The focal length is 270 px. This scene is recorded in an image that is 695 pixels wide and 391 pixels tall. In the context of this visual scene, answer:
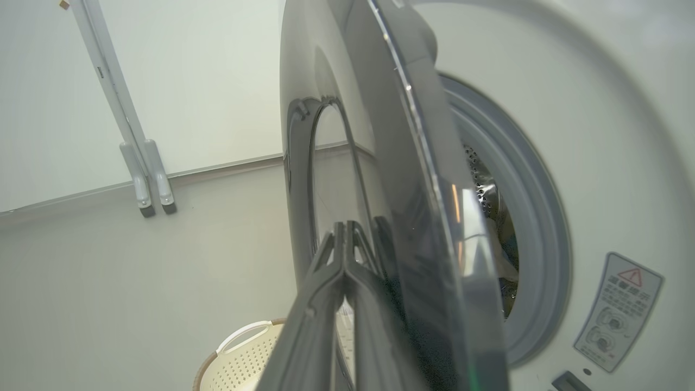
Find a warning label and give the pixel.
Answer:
(619,309)

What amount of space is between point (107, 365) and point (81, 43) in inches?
37.32

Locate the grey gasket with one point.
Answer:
(537, 228)

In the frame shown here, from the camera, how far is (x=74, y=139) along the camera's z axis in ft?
3.039

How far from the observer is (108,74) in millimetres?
871

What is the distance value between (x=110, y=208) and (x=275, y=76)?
2.769ft

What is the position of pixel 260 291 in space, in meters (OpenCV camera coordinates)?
(-0.249, 0.279, 0.782)

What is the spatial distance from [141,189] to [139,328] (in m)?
0.571

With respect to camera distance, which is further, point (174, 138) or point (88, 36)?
point (174, 138)

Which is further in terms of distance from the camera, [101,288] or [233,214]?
[233,214]

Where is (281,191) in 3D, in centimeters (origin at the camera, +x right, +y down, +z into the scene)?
(-29.1, -1.9, 121.1)

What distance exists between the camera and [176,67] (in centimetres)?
95.7

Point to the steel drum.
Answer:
(483,190)

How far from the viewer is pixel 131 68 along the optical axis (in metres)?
0.891

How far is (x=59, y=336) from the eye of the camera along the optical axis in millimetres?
620

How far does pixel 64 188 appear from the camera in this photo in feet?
3.224

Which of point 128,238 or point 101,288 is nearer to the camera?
point 101,288

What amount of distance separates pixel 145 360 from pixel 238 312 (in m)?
0.220

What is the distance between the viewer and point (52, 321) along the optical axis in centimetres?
64.5

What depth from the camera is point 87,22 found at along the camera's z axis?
776 millimetres
